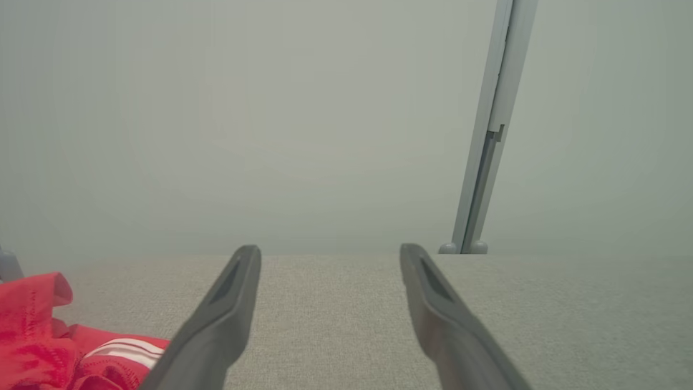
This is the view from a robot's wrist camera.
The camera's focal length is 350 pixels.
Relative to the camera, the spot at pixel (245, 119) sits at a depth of 67.2 centimetres.
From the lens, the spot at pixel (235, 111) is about 66.6 centimetres away.
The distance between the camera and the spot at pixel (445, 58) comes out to 67.8 centimetres.
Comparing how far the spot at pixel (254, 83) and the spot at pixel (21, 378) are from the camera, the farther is the spot at pixel (254, 83).
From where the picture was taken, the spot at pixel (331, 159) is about 71.6 centimetres away.
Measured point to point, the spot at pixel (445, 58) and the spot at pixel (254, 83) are 35.4 centimetres apart.
